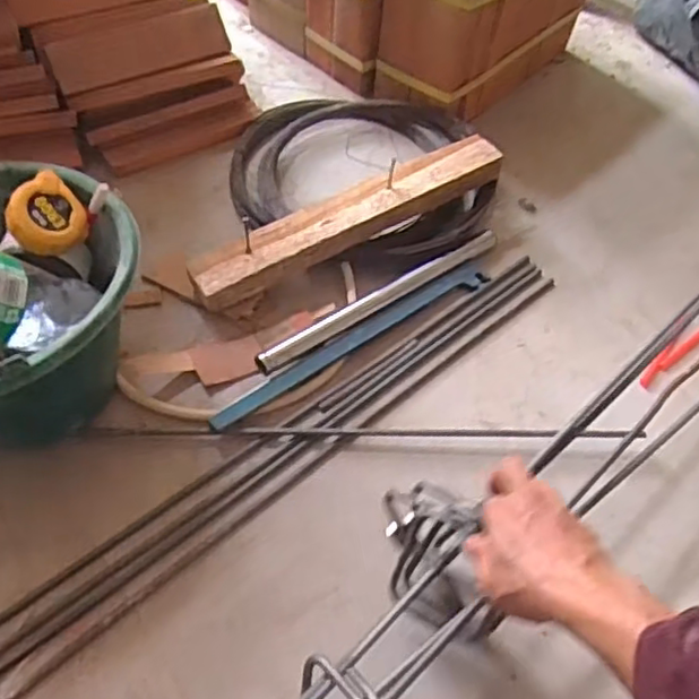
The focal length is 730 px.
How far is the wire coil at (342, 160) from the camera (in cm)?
95.8
